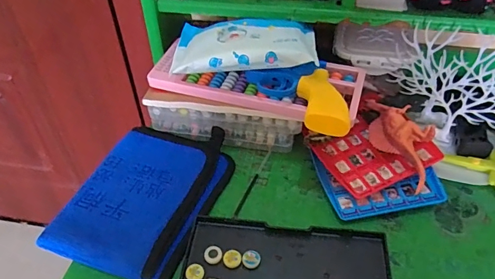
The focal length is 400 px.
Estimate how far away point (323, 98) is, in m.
0.419
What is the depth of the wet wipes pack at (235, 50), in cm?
47.5
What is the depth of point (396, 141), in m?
0.453
